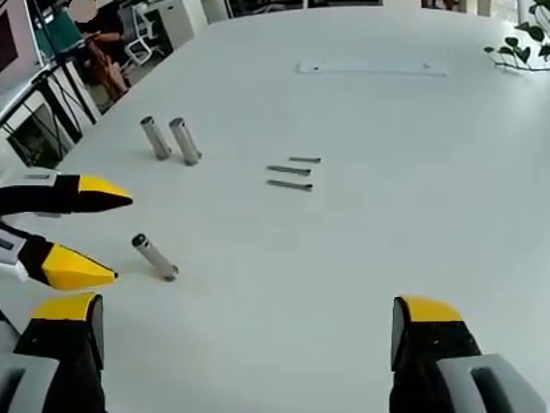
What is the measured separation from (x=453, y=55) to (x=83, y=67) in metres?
2.641

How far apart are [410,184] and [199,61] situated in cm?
60.6

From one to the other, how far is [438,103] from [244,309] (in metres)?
0.390

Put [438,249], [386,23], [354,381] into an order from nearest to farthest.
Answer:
1. [354,381]
2. [438,249]
3. [386,23]

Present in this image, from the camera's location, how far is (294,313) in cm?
22.0

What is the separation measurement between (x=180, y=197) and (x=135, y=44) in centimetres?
244.1

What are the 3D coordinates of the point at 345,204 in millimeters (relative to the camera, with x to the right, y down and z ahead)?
(72, -1, 281)

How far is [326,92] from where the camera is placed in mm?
425

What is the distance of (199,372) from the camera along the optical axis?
0.642 ft

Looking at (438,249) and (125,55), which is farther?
(125,55)

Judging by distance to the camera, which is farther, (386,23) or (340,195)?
(386,23)

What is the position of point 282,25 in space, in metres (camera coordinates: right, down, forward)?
(0.041, -0.539, 0.732)

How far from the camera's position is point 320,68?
1.601 feet

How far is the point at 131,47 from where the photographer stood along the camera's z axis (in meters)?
2.023

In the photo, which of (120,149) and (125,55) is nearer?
(120,149)

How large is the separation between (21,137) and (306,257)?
2.784 metres

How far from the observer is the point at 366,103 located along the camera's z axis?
38.8 centimetres

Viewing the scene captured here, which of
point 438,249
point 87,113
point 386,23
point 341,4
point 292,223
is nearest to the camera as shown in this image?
point 438,249

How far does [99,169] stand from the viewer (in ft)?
1.330

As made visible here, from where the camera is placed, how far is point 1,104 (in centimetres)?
36.8

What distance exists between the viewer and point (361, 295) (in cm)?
22.0

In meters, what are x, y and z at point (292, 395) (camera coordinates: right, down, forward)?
(0.018, 0.140, 0.176)

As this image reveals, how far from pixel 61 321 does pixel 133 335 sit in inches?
7.35
